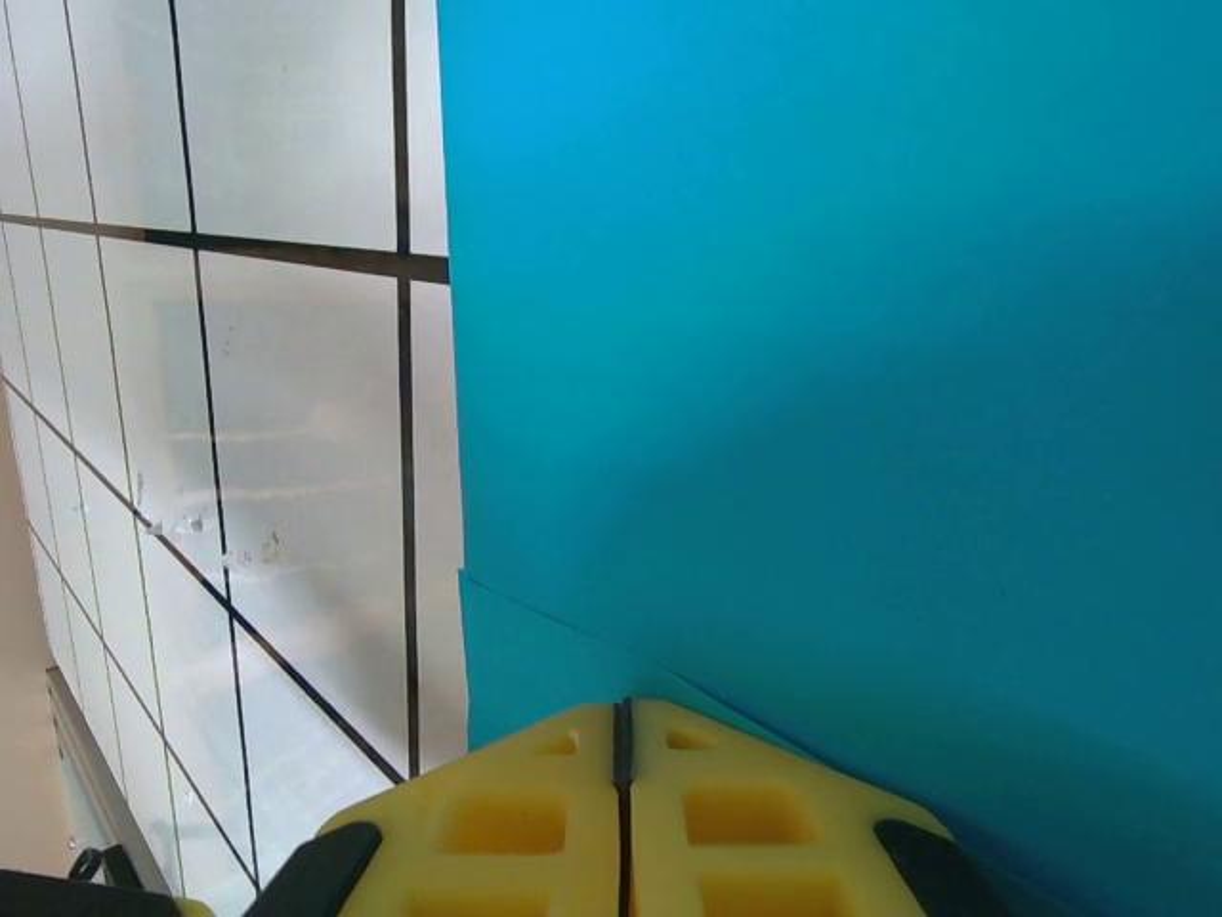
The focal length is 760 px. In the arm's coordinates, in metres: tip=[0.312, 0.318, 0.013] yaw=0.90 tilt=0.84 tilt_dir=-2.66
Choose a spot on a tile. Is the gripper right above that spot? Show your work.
Tile: pixel (287, 77)
Going straight down, the gripper lands at: (640, 738)
Error right in the image ≈ -0.082 m
Error up in the image ≈ 0.098 m
Image right, in the arm's axes = (cos(yaw), sin(yaw)) = (cos(0.90), sin(0.90)) = (0.622, 0.783)
Image up, in the arm's axes = (-sin(yaw), cos(yaw)) = (-0.783, 0.622)
Move = error right × image right + error up × image up = -0.082 × (0.622, 0.783) + 0.098 × (-0.783, 0.622) = (-0.128, -0.003) m
Goal = tip + move = (0.312, 0.318) + (-0.128, -0.003) = (0.184, 0.315) m
Distance to move = √((-0.128)² + (-0.003)²) = 0.128 m
Lined up (within 0.02 m)? 0.128 ≥ 0.02, so no
